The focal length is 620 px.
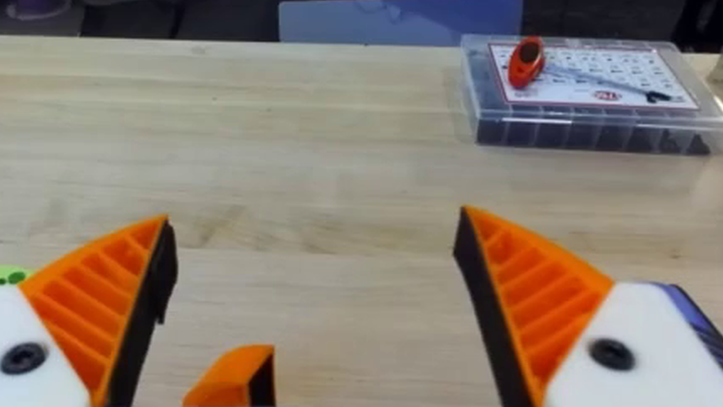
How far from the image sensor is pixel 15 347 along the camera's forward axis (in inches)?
4.46

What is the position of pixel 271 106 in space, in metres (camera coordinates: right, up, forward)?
(-0.081, 0.086, 0.539)

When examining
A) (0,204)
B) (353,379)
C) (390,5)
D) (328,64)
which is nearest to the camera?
(353,379)

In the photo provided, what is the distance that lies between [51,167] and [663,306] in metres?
0.442

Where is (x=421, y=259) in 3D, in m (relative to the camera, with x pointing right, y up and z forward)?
(0.038, -0.036, 0.406)

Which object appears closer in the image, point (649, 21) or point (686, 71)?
point (686, 71)

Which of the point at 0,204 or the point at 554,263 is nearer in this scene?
the point at 554,263

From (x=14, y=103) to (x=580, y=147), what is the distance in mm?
488

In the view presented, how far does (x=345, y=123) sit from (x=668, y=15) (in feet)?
9.853

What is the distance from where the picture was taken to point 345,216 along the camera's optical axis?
0.433 metres

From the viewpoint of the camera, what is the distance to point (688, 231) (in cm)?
44.4

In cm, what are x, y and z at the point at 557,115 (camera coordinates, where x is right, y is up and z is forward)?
(15.1, 6.9, 49.2)

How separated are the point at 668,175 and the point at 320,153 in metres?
0.268

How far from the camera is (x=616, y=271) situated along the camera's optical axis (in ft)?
1.347

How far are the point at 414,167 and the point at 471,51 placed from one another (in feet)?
0.489

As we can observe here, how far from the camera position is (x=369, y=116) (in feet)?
1.756

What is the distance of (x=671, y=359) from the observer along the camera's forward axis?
121 millimetres

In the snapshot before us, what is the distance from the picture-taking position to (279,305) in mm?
368

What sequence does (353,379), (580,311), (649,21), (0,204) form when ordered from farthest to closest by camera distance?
(649,21) > (0,204) > (353,379) > (580,311)

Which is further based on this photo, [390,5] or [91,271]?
[390,5]

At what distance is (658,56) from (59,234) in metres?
0.518

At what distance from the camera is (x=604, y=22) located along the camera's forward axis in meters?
2.936

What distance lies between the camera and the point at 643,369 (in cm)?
11.8
